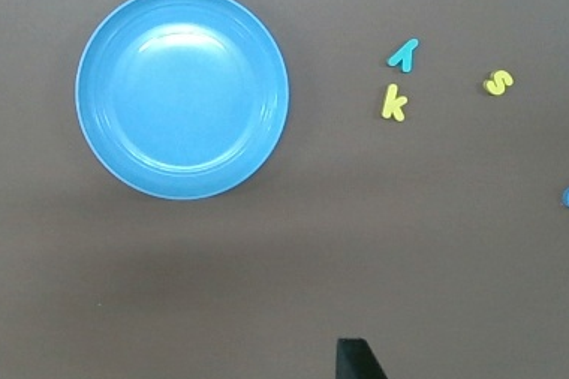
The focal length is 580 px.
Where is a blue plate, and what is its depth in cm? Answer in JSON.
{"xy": [180, 80], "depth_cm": 55.5}
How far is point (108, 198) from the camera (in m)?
0.573
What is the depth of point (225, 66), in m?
0.553
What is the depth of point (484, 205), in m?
0.578
